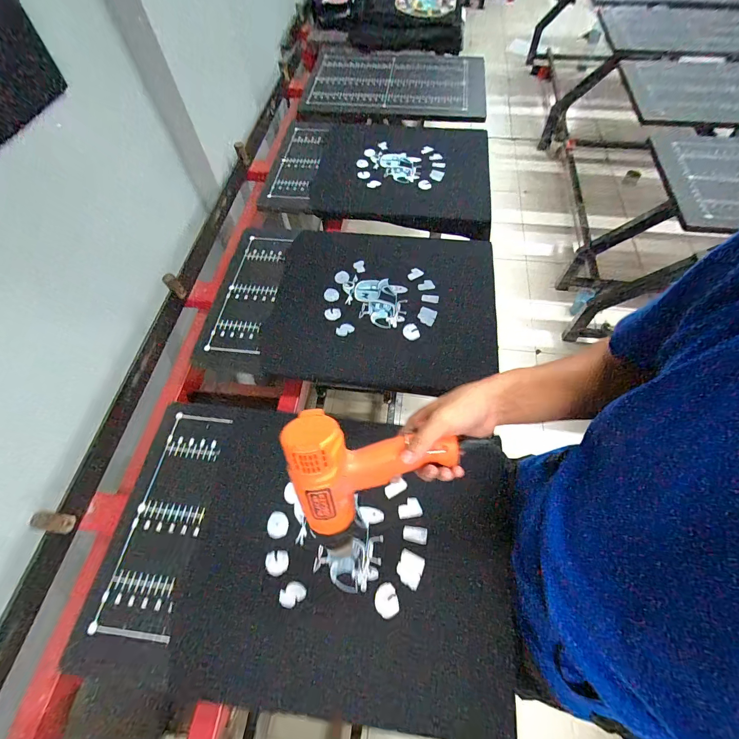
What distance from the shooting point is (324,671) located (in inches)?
17.08

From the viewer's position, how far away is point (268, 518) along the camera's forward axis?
0.54 metres

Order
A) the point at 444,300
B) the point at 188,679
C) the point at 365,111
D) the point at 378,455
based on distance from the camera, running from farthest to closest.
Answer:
the point at 365,111 → the point at 444,300 → the point at 188,679 → the point at 378,455

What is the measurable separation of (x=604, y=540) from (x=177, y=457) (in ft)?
2.07

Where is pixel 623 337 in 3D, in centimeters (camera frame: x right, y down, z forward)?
(26.3, -3.2, 36.3)

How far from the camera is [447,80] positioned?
4.298ft

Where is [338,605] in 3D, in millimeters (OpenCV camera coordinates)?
(-44, 332, 475)

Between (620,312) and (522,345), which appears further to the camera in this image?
(522,345)

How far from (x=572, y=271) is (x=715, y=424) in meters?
1.74

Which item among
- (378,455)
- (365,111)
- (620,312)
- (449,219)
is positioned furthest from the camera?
(620,312)

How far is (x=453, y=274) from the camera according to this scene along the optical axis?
0.79 metres

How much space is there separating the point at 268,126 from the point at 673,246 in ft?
7.27

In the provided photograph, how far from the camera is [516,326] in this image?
184.7cm

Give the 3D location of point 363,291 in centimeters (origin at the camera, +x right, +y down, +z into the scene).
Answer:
(-1.3, -17.0, 78.0)

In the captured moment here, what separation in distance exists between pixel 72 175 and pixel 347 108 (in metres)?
0.84

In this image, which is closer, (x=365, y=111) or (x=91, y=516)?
(x=91, y=516)

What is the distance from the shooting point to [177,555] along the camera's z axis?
51.8 cm

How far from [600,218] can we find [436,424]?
2611 mm

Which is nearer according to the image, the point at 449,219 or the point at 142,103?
the point at 142,103

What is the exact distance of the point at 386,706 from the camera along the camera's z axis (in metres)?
0.41

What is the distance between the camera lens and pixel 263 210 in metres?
0.99

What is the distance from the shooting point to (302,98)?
1212 mm

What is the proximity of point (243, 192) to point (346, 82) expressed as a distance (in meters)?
0.60
